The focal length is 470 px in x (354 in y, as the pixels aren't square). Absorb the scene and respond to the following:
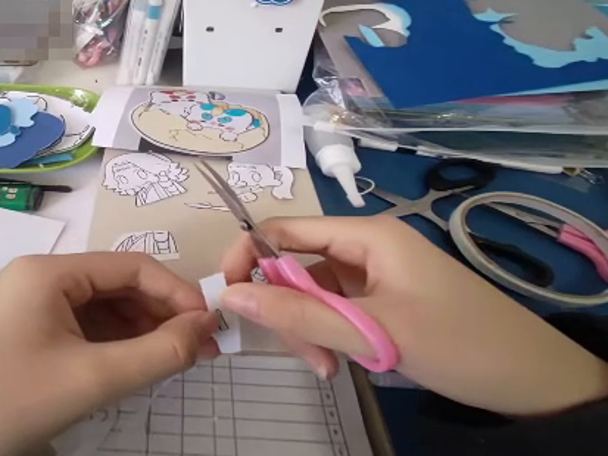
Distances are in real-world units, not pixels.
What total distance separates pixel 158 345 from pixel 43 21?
1.361ft

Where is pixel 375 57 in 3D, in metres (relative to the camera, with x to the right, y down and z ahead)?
(0.050, -0.151, 0.315)

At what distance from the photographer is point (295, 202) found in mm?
295

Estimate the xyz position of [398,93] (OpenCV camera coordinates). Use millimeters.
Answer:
(59, -111, 305)

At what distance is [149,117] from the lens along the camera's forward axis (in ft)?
0.964

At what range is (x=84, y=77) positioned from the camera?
35.5 centimetres

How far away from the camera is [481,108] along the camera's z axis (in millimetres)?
322

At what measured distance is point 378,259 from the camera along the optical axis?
0.188 m

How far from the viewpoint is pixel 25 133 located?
0.275 m

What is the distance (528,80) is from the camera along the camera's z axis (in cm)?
33.1

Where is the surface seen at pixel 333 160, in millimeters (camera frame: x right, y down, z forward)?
(19, -60, 326)

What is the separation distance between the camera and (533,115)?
33.1cm

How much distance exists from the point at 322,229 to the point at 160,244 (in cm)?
10.0

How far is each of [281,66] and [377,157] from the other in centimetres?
11.5

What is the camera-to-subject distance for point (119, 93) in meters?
0.310
